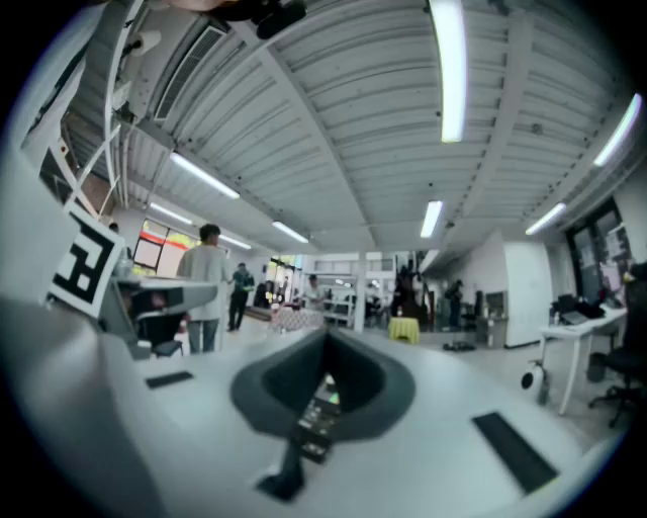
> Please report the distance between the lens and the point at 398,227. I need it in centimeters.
about 353.8 centimeters
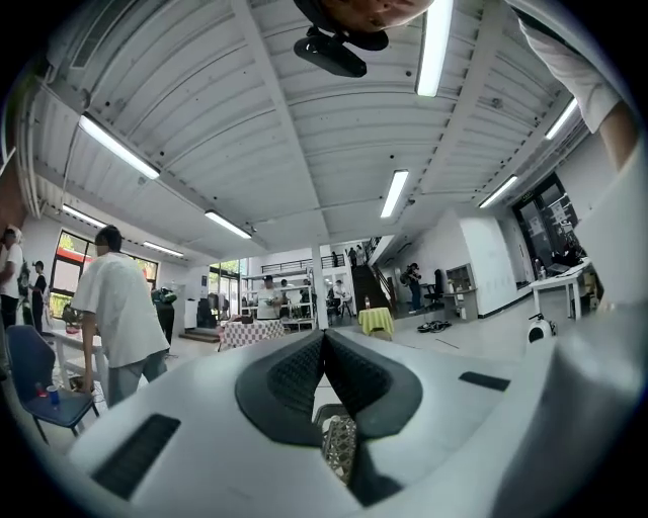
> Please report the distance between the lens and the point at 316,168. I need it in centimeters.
about 209.6 centimeters
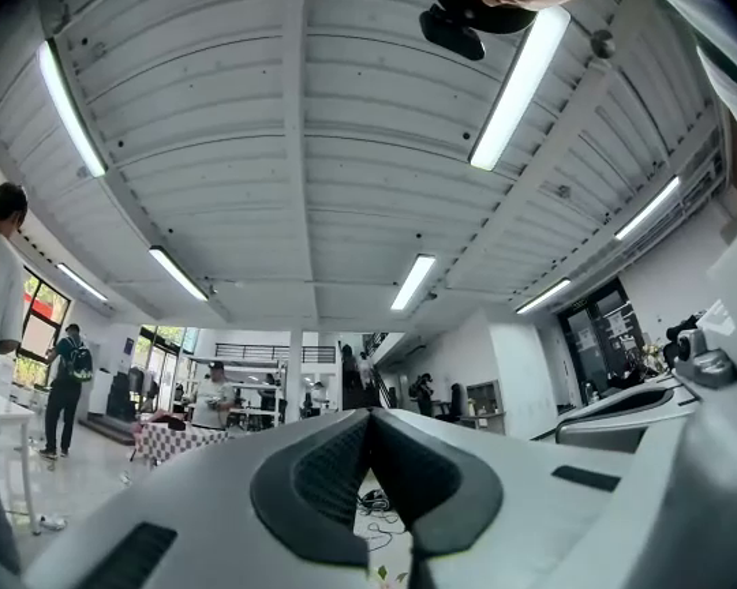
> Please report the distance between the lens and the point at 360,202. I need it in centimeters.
about 196.0 centimeters
